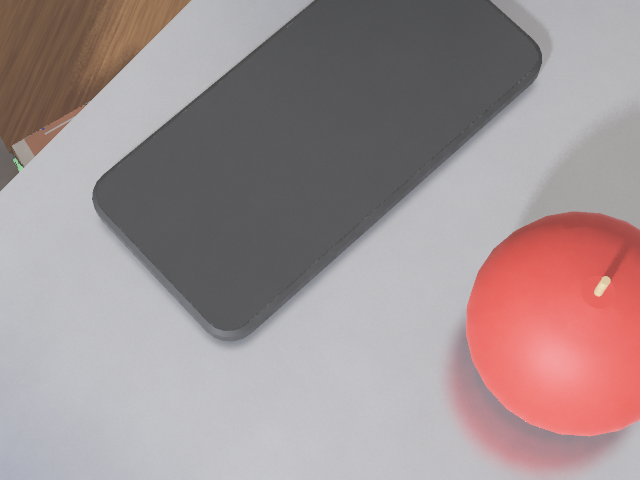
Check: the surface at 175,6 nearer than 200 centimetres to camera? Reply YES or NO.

YES.

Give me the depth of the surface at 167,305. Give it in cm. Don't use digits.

Forty-three centimetres.

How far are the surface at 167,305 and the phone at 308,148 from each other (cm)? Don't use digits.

Seven centimetres.

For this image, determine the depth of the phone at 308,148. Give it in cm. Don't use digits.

Forty-four centimetres.

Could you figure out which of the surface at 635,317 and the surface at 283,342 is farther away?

The surface at 283,342.

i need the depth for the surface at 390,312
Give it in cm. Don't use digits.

Forty-three centimetres.

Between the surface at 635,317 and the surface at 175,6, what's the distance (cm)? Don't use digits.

Eighty-nine centimetres.

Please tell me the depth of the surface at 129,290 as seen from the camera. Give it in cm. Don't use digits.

Forty-three centimetres.

